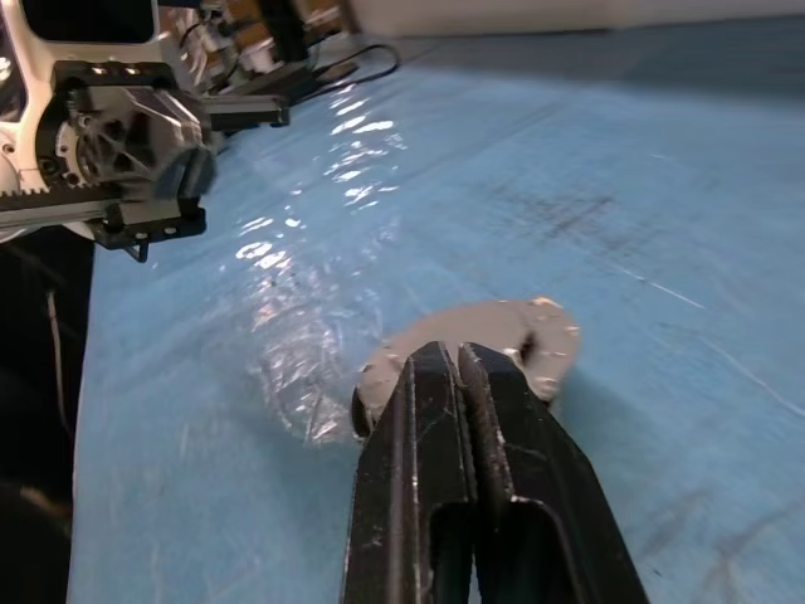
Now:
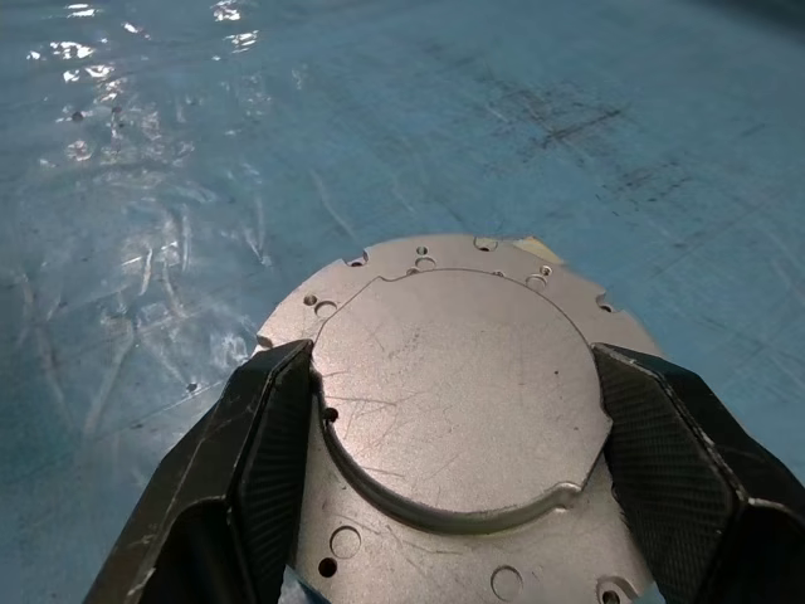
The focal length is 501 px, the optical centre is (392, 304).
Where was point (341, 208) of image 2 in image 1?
[424, 304]
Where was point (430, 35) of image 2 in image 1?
[478, 178]
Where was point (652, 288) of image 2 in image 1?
[619, 311]
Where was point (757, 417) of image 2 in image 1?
[681, 374]
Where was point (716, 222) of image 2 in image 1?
[672, 259]
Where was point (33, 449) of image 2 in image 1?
[282, 449]
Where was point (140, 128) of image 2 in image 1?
[307, 283]
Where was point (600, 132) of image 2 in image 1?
[594, 217]
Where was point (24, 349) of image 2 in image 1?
[269, 406]
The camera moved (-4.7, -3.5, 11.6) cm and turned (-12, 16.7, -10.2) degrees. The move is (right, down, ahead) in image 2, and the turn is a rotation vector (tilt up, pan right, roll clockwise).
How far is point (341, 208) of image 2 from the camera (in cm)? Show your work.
Match in image 1: (424, 304)
Lens distortion: small
Corrected for the turn = (424, 304) rotated by (12, -16.7, 10.2) degrees = (284, 189)
Parallax in x = 284 - 341 = -57 px
Pixels from centre = 284 - 392 = -108 px
Depth = (focal length * move right - pixels from centre * move ahead) / parallax = (501 * (-4.7) - (-108) * 11.6) / (-57) = (-2354.7 - (-1252.8)) / (-57) = -1101.9 / (-57) = 19.3 cm
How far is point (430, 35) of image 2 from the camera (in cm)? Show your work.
Match in image 1: (478, 178)
Lens distortion: small
Corrected for the turn = (478, 178) rotated by (12, -16.7, 10.2) degrees = (364, 67)
Parallax in x = 364 - 430 = -66 px
Pixels from centre = 364 - 392 = -28 px
Depth = (focal length * move right - pixels from centre * move ahead) / parallax = (501 * (-4.7) - (-28) * 11.6) / (-66) = (-2354.7 - (-324.8)) / (-66) = -2029.9 / (-66) = 30.8 cm
